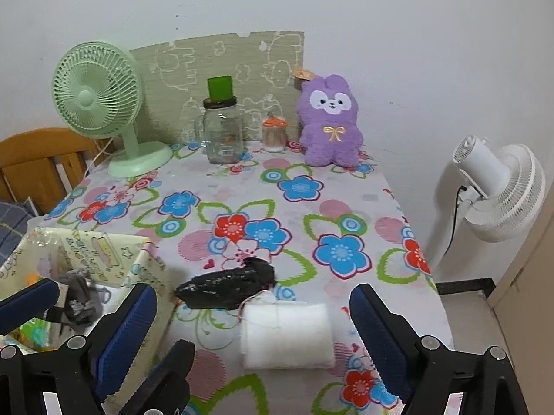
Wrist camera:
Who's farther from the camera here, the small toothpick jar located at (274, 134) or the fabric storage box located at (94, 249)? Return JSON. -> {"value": "small toothpick jar"}
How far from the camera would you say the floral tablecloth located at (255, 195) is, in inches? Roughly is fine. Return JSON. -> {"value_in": 19}
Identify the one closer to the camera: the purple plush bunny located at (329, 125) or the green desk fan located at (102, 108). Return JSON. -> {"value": "green desk fan"}
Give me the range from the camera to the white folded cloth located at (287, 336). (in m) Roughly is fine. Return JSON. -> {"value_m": 0.24}
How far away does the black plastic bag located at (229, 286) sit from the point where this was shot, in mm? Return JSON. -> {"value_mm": 274}
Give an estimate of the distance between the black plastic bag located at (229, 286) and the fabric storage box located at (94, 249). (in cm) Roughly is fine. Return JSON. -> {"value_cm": 16}
